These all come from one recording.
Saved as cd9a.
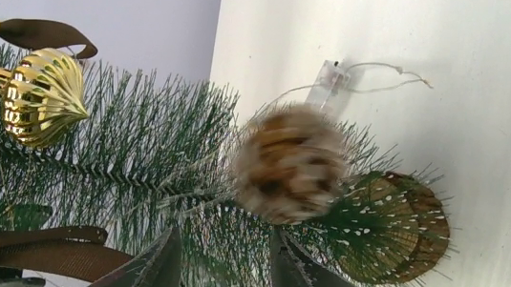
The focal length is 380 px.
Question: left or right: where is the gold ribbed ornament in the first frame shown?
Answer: left

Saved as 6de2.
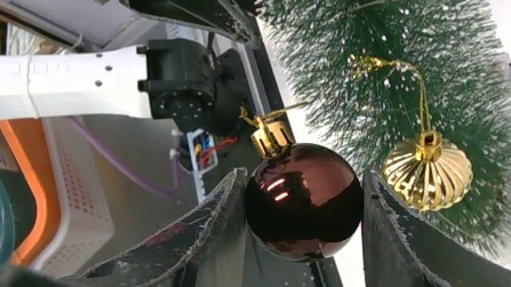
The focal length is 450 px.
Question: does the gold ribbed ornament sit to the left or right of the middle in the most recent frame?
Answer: right

